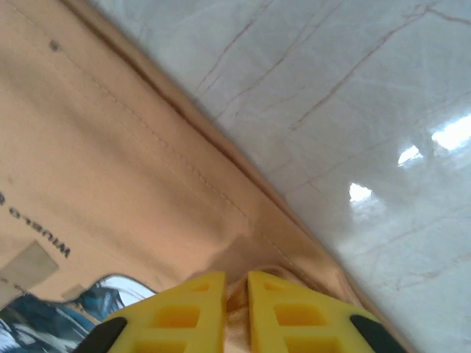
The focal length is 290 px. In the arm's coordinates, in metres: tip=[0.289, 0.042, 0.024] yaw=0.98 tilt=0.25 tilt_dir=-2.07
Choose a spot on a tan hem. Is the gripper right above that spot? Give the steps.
Tan hem: at (243, 243)
Spot straight below the gripper: (244, 260)
Error right in the image: about -0.001 m
Error up in the image: about 0.008 m
Image right, in the arm's axes = (cos(yaw), sin(yaw)) = (cos(0.98), sin(0.98)) = (0.557, 0.830)
Image up, in the arm's axes = (-sin(yaw), cos(yaw)) = (-0.830, 0.557)
Move = error right * image right + error up * image up = -0.001 * (0.557, 0.830) + 0.008 * (-0.830, 0.557) = (-0.007, 0.004) m
Goal = tip + move = (0.289, 0.042) + (-0.007, 0.004) = (0.282, 0.046) m
Length of the move = sqrt((-0.007)^2 + 0.004^2) = 0.008 m
Lined up (within 0.02 m)? 0.008 < 0.02, so yes
